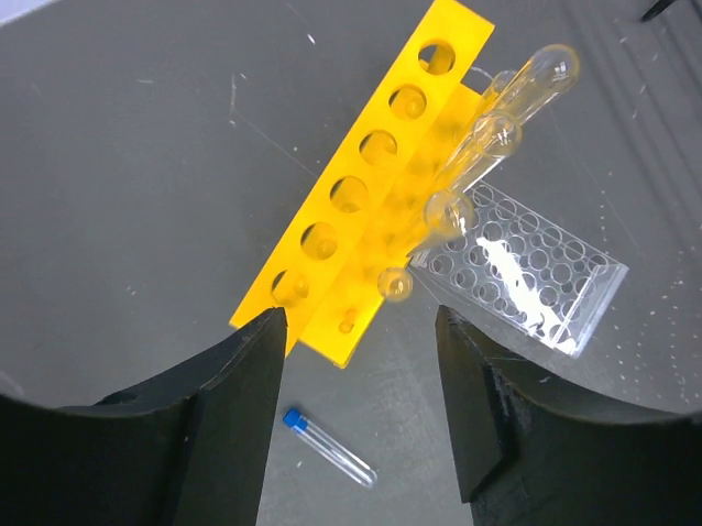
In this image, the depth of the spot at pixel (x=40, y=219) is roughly 34 cm.
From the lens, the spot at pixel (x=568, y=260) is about 30 cm away.
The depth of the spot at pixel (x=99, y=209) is 34 cm.
